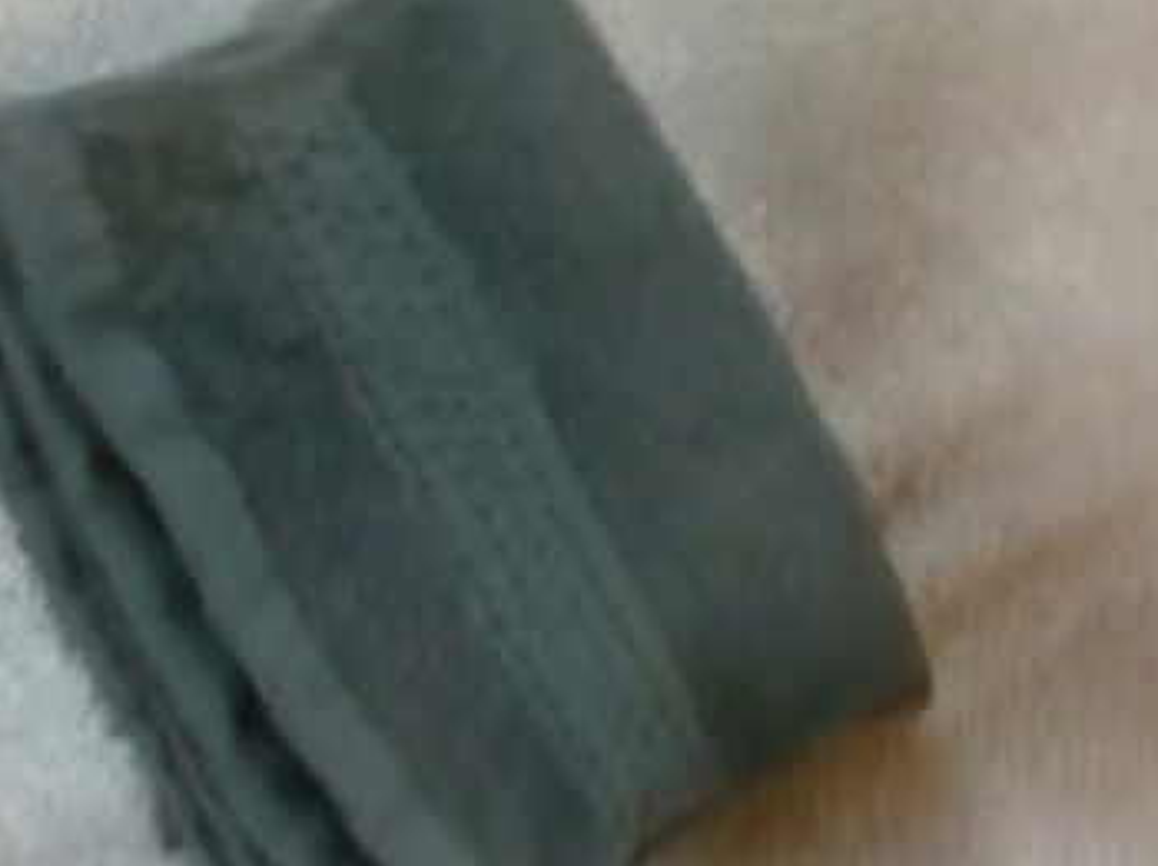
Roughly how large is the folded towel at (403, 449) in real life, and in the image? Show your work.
Actual size ≈ 14.0 cm
Opposite edges: (187, 55), (631, 863)
Size in pixels = √((631 - 187)² + (863 - 55)²) = 922 px
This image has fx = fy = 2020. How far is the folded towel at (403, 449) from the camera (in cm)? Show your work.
Distance = focal length · actual size / size in pixels = 2020 · 14.0 / 922 = 30.7 cm
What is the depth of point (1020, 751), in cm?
41.7
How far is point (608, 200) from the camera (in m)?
0.335
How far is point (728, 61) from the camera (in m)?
0.395
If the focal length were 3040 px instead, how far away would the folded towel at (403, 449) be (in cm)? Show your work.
Distance = focal length · actual size / size in pixels = 3040 · 14.0 / 922 = 46.2 cm
